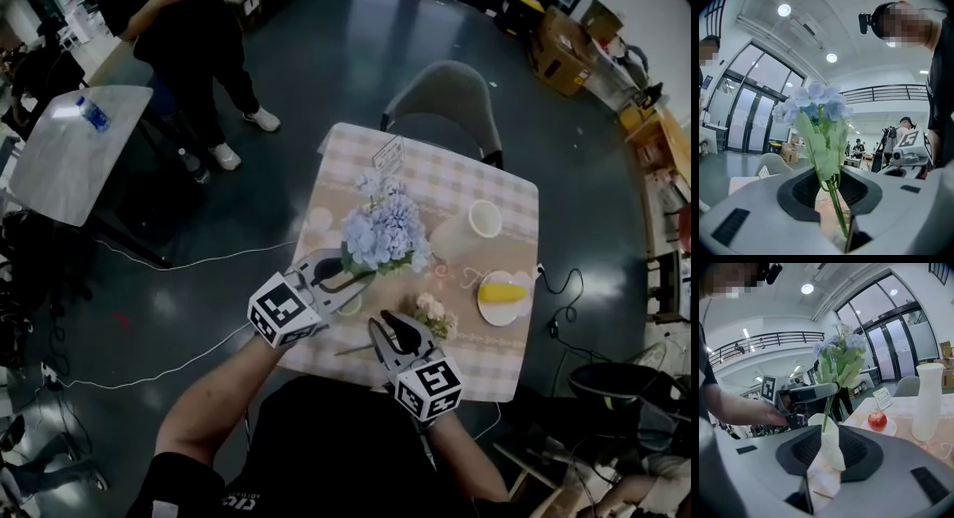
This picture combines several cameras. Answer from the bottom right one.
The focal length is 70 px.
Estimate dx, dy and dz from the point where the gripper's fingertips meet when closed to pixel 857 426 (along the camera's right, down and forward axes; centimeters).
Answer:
(16.0, 13.7, 23.8)

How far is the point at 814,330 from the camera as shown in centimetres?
369.4

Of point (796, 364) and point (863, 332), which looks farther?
point (796, 364)

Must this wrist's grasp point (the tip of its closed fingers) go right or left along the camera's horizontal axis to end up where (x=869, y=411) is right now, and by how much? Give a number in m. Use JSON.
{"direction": "right", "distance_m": 0.273}

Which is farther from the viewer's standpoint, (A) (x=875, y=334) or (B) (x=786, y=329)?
(B) (x=786, y=329)

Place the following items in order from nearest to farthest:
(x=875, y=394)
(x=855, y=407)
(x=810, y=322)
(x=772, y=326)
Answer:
(x=875, y=394)
(x=855, y=407)
(x=772, y=326)
(x=810, y=322)

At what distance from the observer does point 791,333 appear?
2.942 m

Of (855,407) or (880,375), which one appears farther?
(880,375)

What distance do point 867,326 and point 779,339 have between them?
3.876m

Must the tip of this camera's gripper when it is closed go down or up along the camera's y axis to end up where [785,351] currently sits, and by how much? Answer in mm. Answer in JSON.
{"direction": "up", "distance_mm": 1646}

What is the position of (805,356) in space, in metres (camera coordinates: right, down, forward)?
(-1.120, -1.788, 3.652)

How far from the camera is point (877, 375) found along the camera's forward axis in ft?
9.332

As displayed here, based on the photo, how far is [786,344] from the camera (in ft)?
9.343

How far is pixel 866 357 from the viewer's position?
3.048m

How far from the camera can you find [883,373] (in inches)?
107.15

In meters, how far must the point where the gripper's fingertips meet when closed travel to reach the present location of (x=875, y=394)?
0.390

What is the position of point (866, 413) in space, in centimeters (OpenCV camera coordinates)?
(24.5, 14.1, 41.8)

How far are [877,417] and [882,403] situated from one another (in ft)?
0.564

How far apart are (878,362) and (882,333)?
120.1cm

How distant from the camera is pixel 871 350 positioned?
2.732 metres

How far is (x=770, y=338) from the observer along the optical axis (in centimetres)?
245.0

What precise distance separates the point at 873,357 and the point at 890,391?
1689mm

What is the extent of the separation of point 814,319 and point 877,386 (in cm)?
523.4

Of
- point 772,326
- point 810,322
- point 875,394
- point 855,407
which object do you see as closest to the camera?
point 875,394

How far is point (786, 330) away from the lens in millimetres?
2839

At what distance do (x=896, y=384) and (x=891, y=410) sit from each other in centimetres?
293.2

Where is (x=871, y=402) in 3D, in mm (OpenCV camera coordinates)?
(332, 93, 502)
